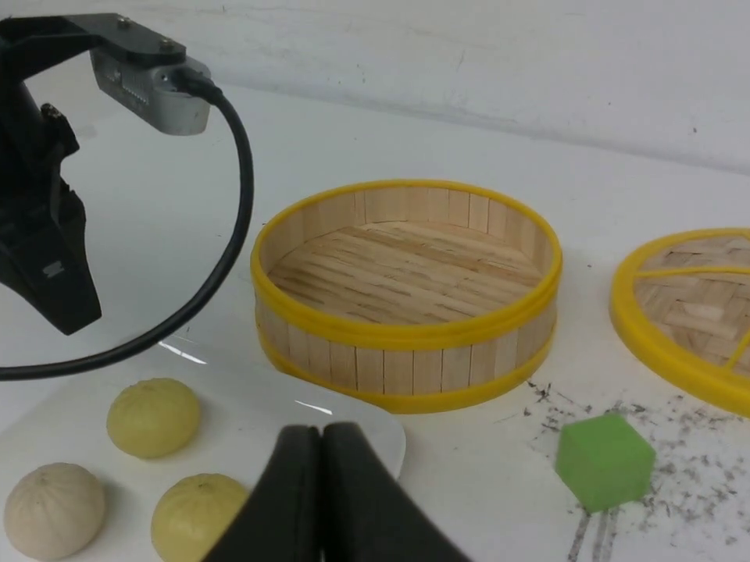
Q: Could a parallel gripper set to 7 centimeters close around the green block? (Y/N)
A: Y
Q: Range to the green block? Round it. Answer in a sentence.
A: The z-distance from the camera to the green block is 37 centimeters.
